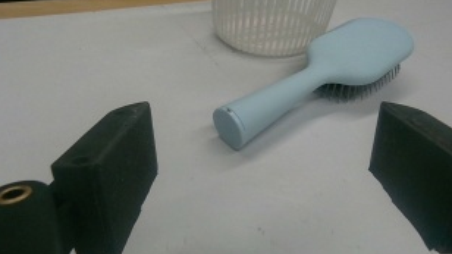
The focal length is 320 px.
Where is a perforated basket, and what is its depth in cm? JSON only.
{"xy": [272, 5], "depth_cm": 28.7}
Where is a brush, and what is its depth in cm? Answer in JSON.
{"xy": [357, 55], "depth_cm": 27.5}
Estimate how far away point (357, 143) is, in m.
0.247
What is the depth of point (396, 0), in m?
0.526
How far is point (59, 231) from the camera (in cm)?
6.1
